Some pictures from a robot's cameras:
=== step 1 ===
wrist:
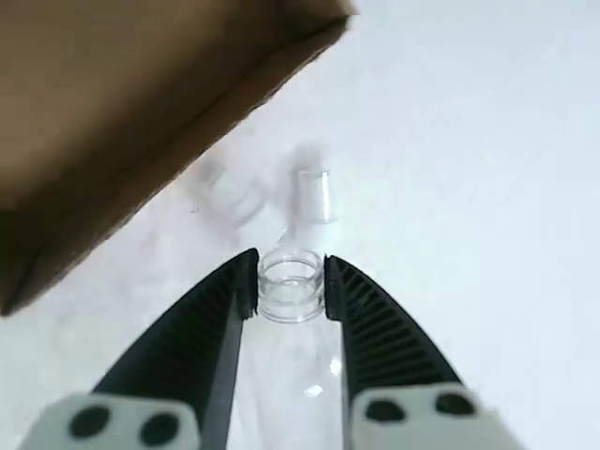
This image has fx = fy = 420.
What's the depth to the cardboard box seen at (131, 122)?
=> Approx. 17.6 centimetres
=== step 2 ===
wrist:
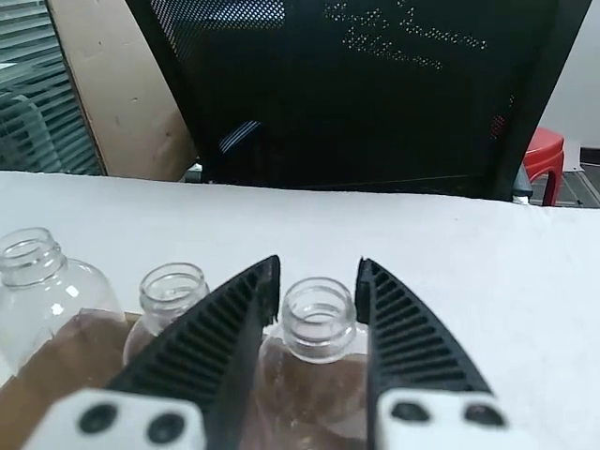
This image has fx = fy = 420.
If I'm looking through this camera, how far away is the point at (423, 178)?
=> Approx. 53.7 centimetres
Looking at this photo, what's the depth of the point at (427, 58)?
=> Approx. 43.7 centimetres
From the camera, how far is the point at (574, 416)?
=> Approx. 21.9 centimetres
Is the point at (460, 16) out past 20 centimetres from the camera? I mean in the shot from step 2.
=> Yes
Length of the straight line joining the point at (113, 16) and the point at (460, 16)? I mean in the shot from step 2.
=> Approx. 87.1 centimetres
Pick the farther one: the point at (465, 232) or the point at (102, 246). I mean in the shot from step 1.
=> The point at (465, 232)
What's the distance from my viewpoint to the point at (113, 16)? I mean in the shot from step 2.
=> Approx. 97.6 centimetres
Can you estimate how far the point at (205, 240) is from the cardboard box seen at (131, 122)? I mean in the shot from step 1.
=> Approx. 6.0 centimetres
